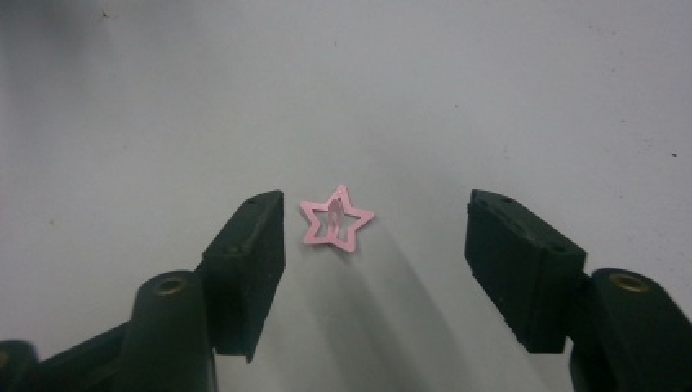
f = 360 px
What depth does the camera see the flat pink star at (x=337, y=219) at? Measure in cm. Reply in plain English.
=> Seen from the camera, the flat pink star at (x=337, y=219) lies at a depth of 13.7 cm.
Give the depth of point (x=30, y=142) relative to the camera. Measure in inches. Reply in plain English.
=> In this image, the depth of point (x=30, y=142) is roughly 6.2 in.
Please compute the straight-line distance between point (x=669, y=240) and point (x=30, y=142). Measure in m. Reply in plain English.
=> The straight-line distance between point (x=669, y=240) and point (x=30, y=142) is 0.268 m.
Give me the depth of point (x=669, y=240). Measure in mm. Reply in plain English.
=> In camera coordinates, point (x=669, y=240) has a depth of 131 mm.
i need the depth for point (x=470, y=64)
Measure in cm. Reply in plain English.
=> In this image, the depth of point (x=470, y=64) is roughly 17.4 cm.
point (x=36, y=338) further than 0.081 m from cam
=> yes
